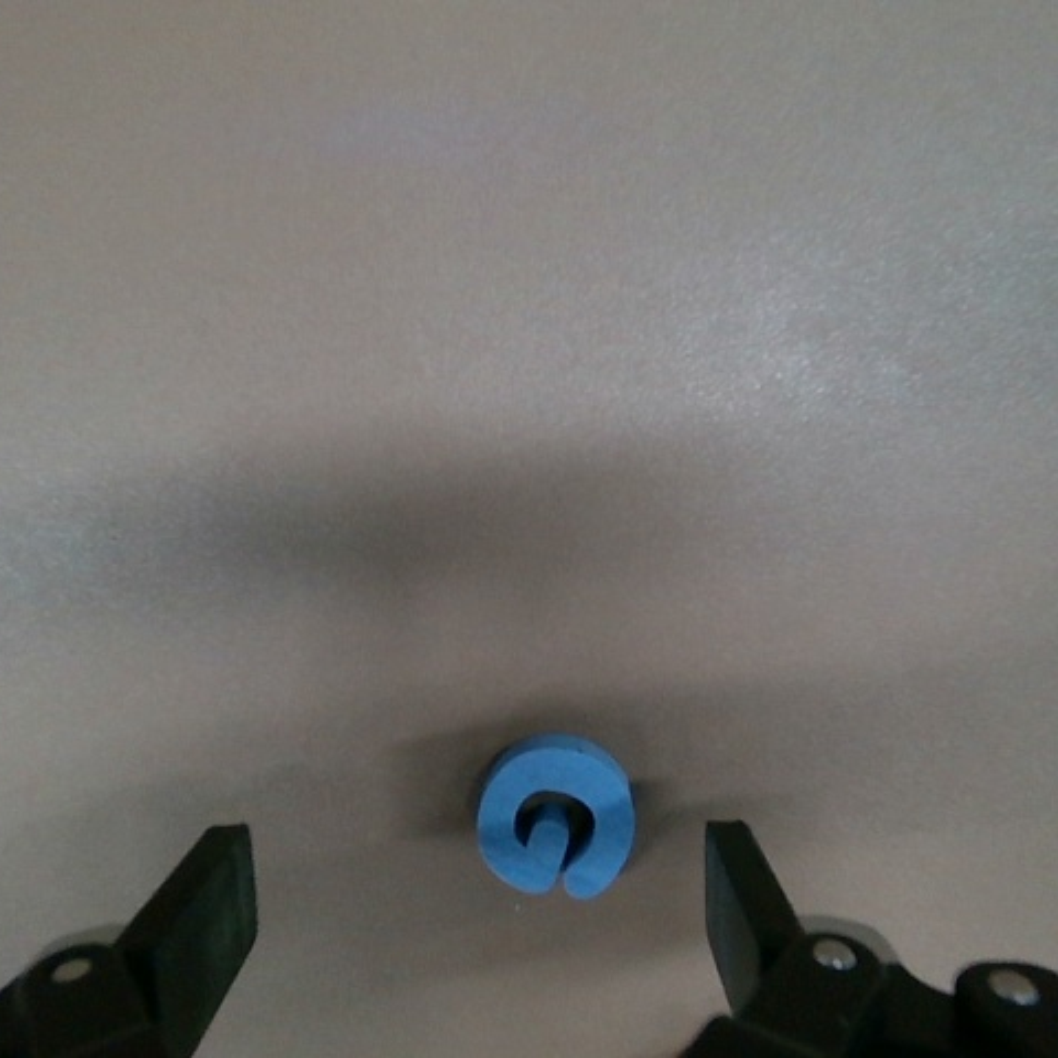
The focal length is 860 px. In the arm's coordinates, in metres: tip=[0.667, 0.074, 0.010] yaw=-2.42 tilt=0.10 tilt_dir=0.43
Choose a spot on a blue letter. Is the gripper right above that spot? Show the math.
Blue letter: at (558, 816)
Spot straight below the gripper: (486, 823)
Gap right in the image ≈ 0.015 m
Gap up in the image ≈ 0.000 m
Image right, in the arm's axes = (cos(yaw), sin(yaw)) = (cos(-2.42), sin(-2.42)) = (-0.751, -0.661)
Image up, in the arm's axes = (-sin(yaw), cos(yaw)) = (0.661, -0.751)
Move = gap right × image right + gap up × image up = 0.015 × (-0.751, -0.661) + 0.000 × (0.661, -0.751) = (-0.011, -0.010) m
Target = tip + move = (0.667, 0.074) + (-0.011, -0.010) = (0.656, 0.064) m
Distance to move = √((-0.011)² + (-0.010)²) = 0.015 m
Lined up (within 0.02 m)? 0.015 < 0.02, so yes
